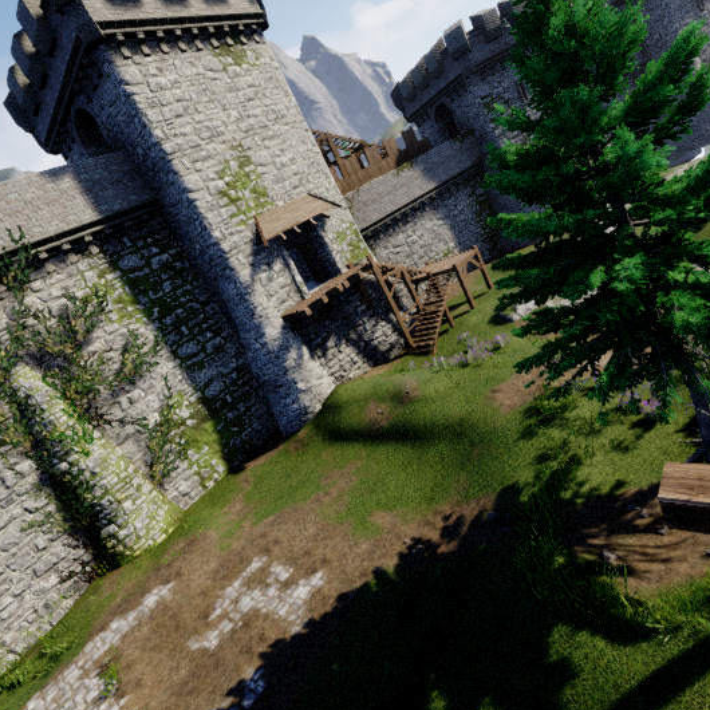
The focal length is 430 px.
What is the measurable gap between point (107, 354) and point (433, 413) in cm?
1481

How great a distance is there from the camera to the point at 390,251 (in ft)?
105

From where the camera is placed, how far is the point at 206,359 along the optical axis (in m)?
22.5

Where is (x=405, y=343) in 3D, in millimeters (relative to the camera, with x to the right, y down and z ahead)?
(3232, -725, 27969)

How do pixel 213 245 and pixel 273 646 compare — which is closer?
pixel 273 646

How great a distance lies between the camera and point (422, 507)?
563 inches

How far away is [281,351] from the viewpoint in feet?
71.6

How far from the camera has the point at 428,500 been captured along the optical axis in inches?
570

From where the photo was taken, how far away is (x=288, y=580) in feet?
45.1

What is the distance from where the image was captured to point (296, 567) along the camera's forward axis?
46.5 feet

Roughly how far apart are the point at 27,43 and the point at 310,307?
711 inches

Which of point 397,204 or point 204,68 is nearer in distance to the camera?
point 204,68

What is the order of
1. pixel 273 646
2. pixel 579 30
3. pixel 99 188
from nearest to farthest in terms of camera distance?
pixel 579 30
pixel 273 646
pixel 99 188

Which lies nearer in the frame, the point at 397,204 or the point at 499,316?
the point at 499,316

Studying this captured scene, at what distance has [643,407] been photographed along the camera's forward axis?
489 inches

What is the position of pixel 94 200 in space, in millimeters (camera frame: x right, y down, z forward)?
(-11919, -7060, 19110)

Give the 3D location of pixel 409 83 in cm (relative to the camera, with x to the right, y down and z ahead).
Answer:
(478, -2407, 3814)

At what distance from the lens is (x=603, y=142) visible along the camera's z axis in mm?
7667

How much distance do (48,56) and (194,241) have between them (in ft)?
33.2

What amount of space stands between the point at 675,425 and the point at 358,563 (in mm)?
9674

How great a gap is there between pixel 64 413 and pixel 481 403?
1689 cm

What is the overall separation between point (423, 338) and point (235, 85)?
17.2 m

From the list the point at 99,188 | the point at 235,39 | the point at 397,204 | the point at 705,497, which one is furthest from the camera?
the point at 397,204
